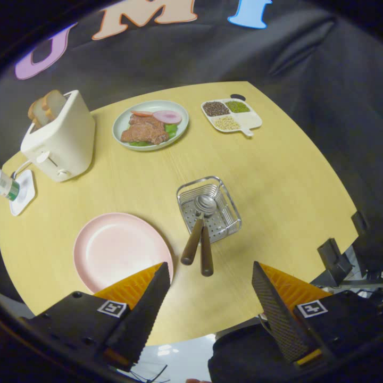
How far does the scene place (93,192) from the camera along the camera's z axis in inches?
14.00

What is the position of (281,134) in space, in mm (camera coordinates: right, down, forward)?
(274, -210, 469)

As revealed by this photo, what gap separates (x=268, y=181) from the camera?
391mm

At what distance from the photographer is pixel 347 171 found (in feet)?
1.753

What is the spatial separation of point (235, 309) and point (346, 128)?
0.842 m

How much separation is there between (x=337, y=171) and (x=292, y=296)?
828 millimetres

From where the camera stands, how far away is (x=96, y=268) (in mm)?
280

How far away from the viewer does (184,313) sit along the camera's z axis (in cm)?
25.6

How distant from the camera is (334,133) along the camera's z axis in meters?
0.547

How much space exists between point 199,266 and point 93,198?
0.927 feet

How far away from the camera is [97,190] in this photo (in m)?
0.359

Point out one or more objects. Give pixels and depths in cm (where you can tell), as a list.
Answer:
- wire holder [221, 228]
- round wooden table [277, 176]: 39.8 cm
- pink plate [117, 248]: 30.1 cm

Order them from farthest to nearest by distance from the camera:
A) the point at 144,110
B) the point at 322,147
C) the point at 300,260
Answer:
the point at 322,147
the point at 144,110
the point at 300,260

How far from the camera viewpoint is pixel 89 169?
379 mm

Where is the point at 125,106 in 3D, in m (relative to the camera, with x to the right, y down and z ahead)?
(-0.225, -0.315, 0.480)

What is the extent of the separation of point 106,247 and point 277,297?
0.318 metres

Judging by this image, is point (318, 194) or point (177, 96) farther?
point (177, 96)

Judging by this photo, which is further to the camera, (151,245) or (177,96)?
(177,96)
